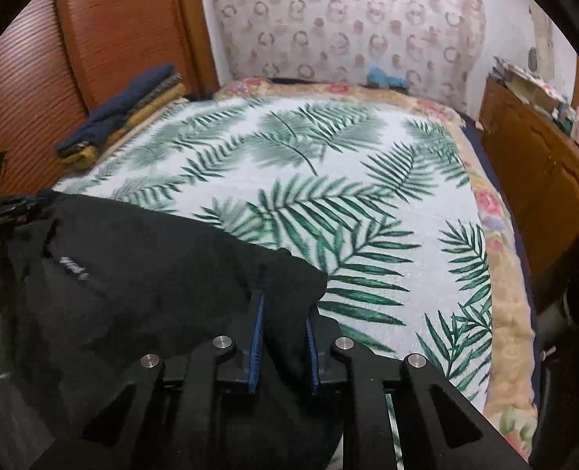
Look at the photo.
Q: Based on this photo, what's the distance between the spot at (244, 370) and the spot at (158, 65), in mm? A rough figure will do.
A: 1378 millimetres
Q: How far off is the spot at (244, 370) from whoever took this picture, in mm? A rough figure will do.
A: 65 millimetres
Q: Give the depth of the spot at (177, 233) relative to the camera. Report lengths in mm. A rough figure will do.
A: 170 millimetres
